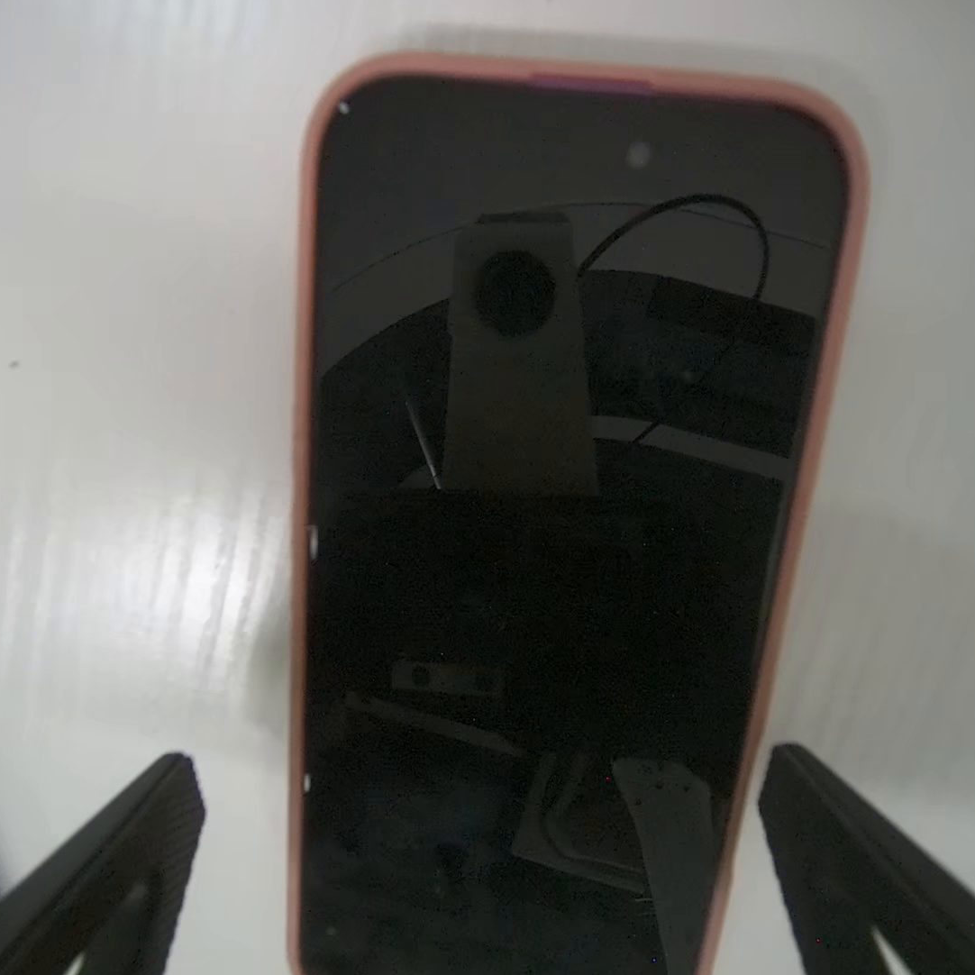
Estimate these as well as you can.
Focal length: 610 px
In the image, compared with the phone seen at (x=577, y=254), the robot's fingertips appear lower.
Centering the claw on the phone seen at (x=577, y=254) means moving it 1.3 cm right and 7.2 cm up.
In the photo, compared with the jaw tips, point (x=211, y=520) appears higher.
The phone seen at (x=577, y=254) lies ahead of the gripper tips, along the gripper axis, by 2.4 cm.
